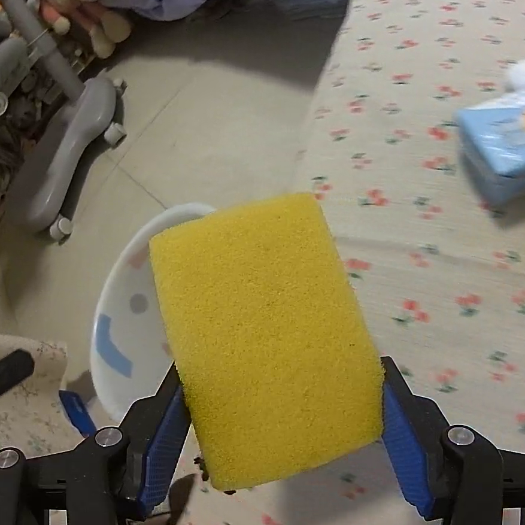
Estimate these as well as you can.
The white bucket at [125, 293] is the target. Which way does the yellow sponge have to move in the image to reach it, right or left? left
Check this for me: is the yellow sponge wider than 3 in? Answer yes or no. No.
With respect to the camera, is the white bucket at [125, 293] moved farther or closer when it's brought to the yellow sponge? closer
